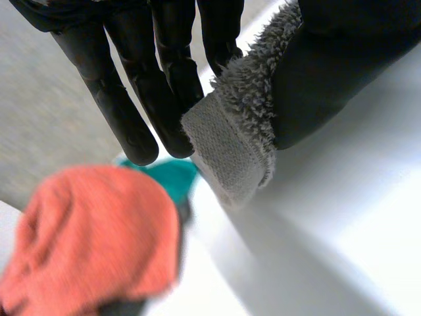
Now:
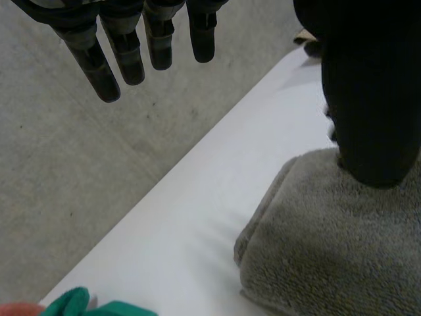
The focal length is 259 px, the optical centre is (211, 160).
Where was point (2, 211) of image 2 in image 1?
[57, 103]
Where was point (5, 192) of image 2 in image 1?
[58, 86]
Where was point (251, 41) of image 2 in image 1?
out of view
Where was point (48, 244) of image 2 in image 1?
[96, 136]
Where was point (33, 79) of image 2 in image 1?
out of view
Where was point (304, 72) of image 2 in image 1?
out of view
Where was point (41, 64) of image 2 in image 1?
out of view
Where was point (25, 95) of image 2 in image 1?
out of view
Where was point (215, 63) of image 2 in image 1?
out of view
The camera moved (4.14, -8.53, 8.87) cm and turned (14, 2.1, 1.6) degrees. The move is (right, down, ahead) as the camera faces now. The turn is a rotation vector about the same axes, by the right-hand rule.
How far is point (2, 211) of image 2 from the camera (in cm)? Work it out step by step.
Same point in image 1: (57, 103)
Lens distortion: small
Without the rotation = (57, 103) rotated by (-14, -2.1, -1.6) degrees = (47, 171)
Parallax in x = 47 - 2 = 45 px
Pixels from centre = 47 - 211 = -164 px
Depth = (focal length * move right - pixels from centre * move ahead) / parallax = (259 * 4.14 - (-164) * 8.87) / 45 = (1072.26 - (-1454.68)) / 45 = 2526.94 / 45 = 56.2 cm
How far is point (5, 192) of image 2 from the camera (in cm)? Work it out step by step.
Same point in image 1: (58, 86)
Lens distortion: small
Without the rotation = (58, 86) rotated by (-14, -2.1, -1.6) degrees = (50, 155)
Parallax in x = 50 - 5 = 45 px
Pixels from centre = 50 - 211 = -161 px
Depth = (focal length * move right - pixels from centre * move ahead) / parallax = (259 * 4.14 - (-161) * 8.87) / 45 = (1072.26 - (-1428.07)) / 45 = 2500.33 / 45 = 55.6 cm
